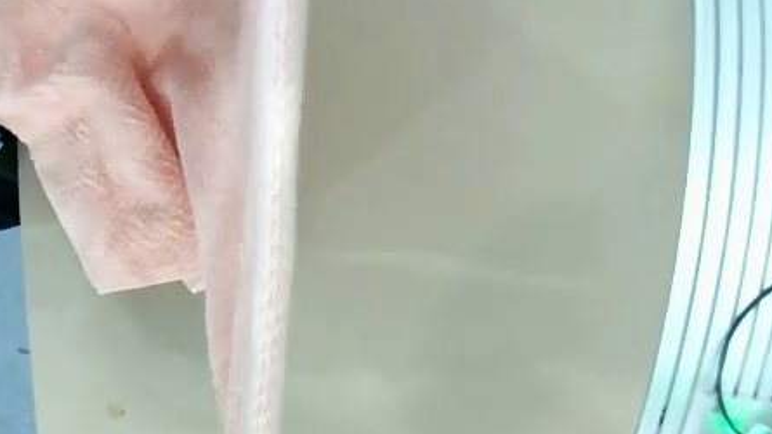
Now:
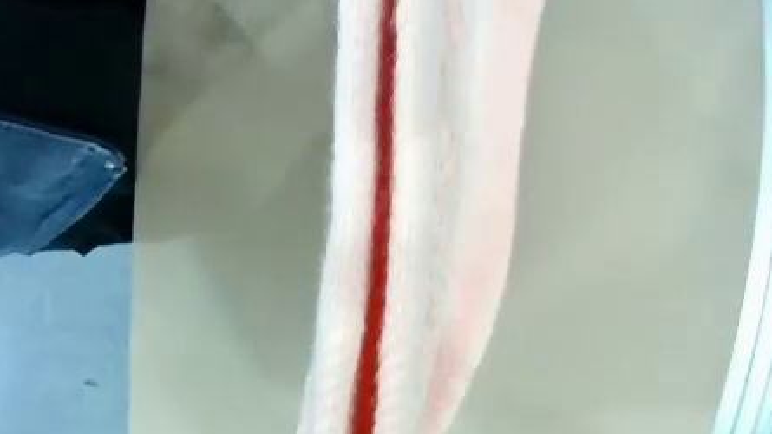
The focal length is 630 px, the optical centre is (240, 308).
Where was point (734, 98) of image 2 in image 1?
[658, 19]
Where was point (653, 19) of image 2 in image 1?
out of view
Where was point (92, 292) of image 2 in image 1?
[20, 258]
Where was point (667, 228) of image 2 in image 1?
[586, 161]
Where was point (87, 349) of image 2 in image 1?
[19, 317]
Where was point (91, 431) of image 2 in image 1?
[30, 399]
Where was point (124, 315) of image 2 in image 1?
hidden
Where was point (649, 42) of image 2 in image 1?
out of view
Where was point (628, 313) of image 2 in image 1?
[547, 254]
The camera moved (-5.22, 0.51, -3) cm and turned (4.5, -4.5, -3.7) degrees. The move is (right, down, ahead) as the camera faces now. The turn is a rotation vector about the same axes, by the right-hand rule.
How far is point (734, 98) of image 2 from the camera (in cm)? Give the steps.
Same point in image 1: (658, 19)
Lens distortion: too large to triangulate
Depth ≈ 39.6 cm
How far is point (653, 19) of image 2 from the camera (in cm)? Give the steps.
Same point in image 1: out of view, so can't triangulate
Depth ≈ 41.3 cm
